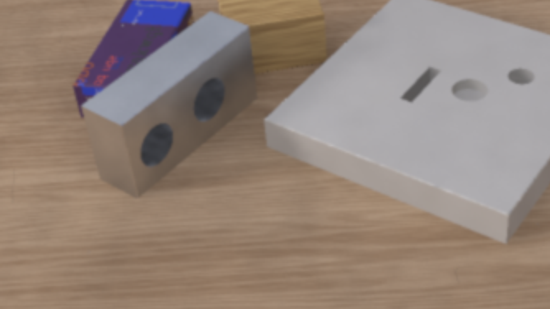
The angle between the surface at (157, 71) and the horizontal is 0 deg.
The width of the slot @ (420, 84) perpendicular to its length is 0.2 inches.
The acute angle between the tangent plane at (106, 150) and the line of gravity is 0 deg.
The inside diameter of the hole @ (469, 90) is 0.6 inches.
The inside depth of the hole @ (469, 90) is 0.2 inches.
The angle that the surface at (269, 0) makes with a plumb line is 90 deg.
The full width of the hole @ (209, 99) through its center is 0.8 inches.
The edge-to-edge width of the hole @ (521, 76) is 0.4 inches.
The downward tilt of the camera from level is 41 deg.
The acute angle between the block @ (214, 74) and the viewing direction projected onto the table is 43 deg.
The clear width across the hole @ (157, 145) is 0.7 inches.
